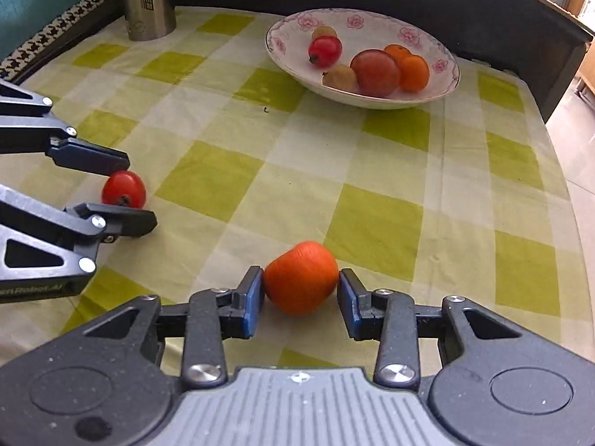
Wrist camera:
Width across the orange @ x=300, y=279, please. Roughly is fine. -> About 3 cm, judging by the image.
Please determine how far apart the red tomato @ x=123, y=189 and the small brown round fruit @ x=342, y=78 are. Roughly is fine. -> About 17 cm, straight-line.
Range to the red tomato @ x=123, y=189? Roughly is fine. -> Its depth is about 17 cm.
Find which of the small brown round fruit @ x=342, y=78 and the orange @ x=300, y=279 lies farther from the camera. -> Looks like the small brown round fruit.
